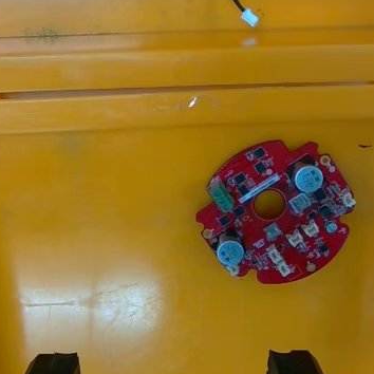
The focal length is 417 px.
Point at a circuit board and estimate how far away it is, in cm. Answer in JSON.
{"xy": [272, 212], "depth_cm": 26.2}
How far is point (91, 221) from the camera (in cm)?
26.4
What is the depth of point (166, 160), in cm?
25.1
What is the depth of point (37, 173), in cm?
25.2
